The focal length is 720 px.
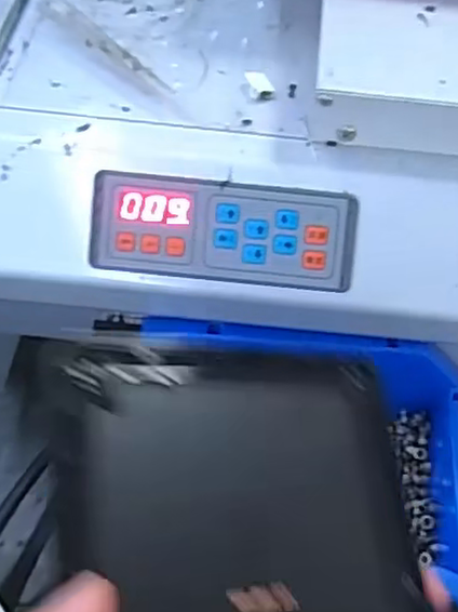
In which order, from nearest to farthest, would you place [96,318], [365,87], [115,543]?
[115,543] → [365,87] → [96,318]

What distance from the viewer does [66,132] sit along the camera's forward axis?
325mm

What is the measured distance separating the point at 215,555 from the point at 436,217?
0.178 metres

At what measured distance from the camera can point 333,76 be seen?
0.304 metres

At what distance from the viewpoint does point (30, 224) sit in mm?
326

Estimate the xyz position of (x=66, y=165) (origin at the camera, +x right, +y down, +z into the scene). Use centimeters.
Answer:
(-7.0, -6.1, 32.1)

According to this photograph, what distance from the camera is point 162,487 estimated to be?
0.216 metres

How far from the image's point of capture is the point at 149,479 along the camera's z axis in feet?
0.705

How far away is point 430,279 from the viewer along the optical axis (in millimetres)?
315

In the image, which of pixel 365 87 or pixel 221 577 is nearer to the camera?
pixel 221 577

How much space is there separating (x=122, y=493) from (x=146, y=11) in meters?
0.266

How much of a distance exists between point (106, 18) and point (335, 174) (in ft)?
0.495

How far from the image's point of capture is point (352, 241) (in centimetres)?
31.4

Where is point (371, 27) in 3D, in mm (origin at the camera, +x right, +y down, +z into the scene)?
(65, -128, 324)

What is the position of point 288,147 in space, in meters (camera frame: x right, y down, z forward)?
(0.027, -0.071, 0.319)

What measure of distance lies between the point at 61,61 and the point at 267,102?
0.101 m

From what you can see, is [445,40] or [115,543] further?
[445,40]

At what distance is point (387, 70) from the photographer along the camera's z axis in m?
0.306

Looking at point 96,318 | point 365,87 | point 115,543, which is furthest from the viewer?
point 96,318

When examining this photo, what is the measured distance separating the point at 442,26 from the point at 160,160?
0.145 m

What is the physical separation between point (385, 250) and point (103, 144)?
0.437 feet

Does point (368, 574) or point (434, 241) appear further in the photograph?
point (434, 241)

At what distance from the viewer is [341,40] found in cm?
31.9
